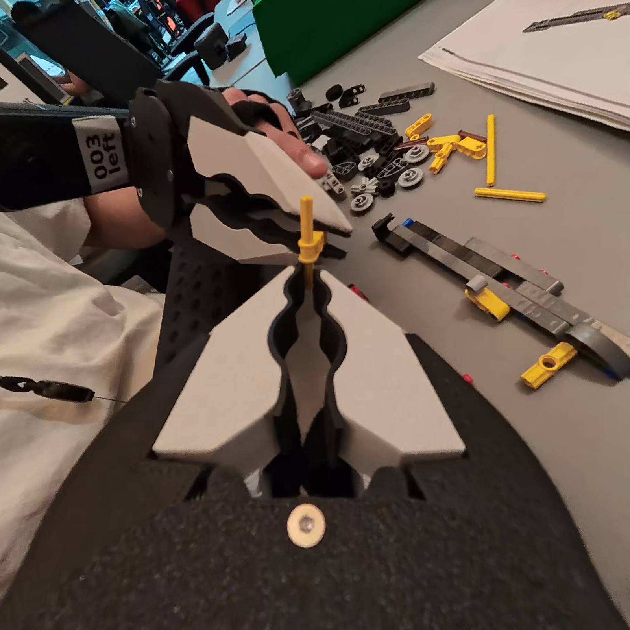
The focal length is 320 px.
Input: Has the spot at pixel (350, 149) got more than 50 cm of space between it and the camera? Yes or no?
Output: no
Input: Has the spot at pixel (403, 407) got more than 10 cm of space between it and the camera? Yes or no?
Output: no
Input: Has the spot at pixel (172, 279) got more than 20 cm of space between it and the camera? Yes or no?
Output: yes
